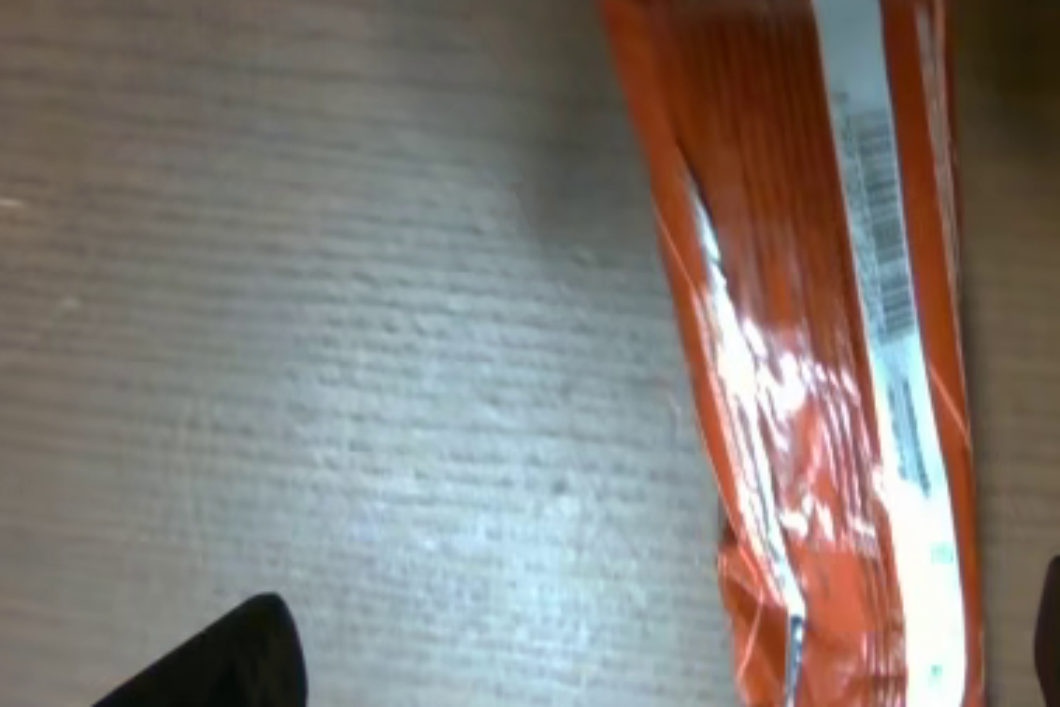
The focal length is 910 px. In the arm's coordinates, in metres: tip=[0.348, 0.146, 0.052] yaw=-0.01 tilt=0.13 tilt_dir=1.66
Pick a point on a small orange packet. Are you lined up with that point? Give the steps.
Small orange packet: pixel (853, 495)
Going straight down, the gripper lands at: (648, 425)
Offset right in the picture ≈ 0.027 m
Offset up in the picture ≈ 0.004 m
Picture right, in the arm's axes = (cos(yaw), sin(yaw)) = (cos(-0.01), sin(-0.01)) = (1.000, -0.010)
Picture up, in the arm's axes = (-sin(yaw), cos(yaw)) = (0.010, 1.000)
Move = offset right · picture right + offset up · picture up = 0.027 · (1.000, -0.010) + 0.004 · (0.010, 1.000) = (0.027, 0.004) m
New position = tip + move = (0.348, 0.146) + (0.027, 0.004) = (0.375, 0.150) m
Distance to move = √(0.027² + 0.004²) = 0.027 m
Lined up (within 0.02 m)? 0.027 ≥ 0.02, so no
